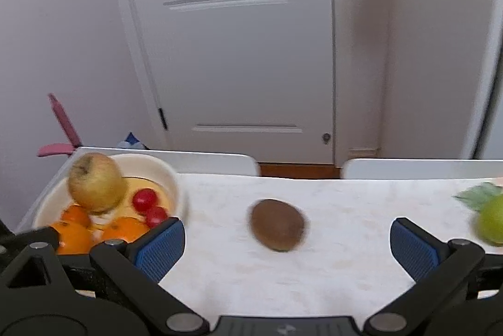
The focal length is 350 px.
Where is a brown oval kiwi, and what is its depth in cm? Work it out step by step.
Location: (278, 224)
Edges: (248, 217), (304, 234)
Size in pixels = √((304 - 248)² + (234 - 217)²) = 59 px
Actual size ≈ 6.1 cm
Depth = focal length · actual size / size in pixels = 350 · 6.1 / 59 = 36.2 cm
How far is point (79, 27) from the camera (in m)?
0.973
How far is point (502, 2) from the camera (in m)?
0.324
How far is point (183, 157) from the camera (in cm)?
42.9
